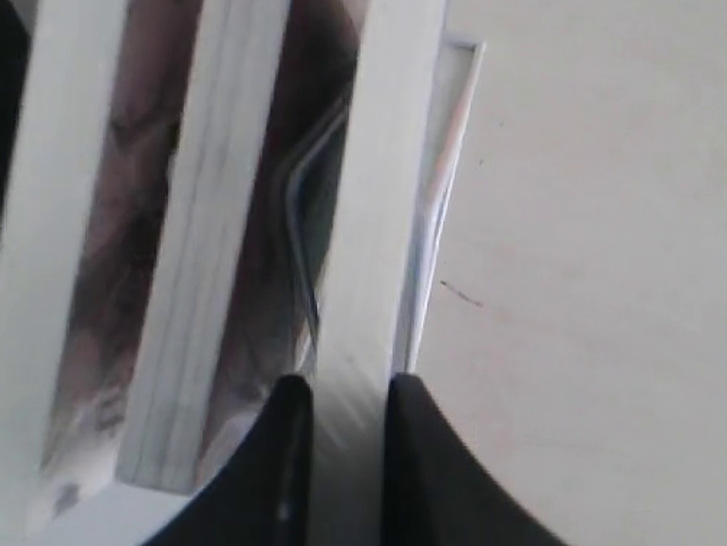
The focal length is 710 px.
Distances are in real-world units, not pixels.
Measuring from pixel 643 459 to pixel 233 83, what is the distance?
0.272 meters

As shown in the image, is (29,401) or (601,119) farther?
(601,119)

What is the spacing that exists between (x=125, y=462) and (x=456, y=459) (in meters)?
0.076

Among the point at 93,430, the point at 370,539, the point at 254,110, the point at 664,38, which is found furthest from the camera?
the point at 664,38

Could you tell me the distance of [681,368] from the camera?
324 mm

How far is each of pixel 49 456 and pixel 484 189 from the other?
0.235 metres

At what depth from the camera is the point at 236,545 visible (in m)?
0.071

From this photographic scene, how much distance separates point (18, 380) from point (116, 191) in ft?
0.139

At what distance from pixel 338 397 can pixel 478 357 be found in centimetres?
24.1

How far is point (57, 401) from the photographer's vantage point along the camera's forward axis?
147 millimetres

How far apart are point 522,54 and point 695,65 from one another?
2.97 inches

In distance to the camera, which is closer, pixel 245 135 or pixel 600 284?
pixel 245 135

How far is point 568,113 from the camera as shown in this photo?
1.076 feet

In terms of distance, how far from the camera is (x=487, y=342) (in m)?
0.336

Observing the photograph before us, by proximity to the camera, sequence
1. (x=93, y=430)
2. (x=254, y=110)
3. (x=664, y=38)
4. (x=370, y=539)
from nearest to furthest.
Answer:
(x=370, y=539) < (x=254, y=110) < (x=93, y=430) < (x=664, y=38)

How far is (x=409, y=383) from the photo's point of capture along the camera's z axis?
0.115m

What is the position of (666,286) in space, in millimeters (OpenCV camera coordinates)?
(135, 6, 324)

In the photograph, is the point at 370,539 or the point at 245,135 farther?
the point at 245,135

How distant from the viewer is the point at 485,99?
0.333m

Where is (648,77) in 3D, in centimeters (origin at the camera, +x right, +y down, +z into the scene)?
(12.8, -8.8, 32.2)

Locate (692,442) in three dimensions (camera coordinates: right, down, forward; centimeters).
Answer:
(14.5, 7.4, 32.4)

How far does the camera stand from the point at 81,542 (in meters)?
0.362

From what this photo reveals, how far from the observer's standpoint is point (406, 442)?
3.74 inches
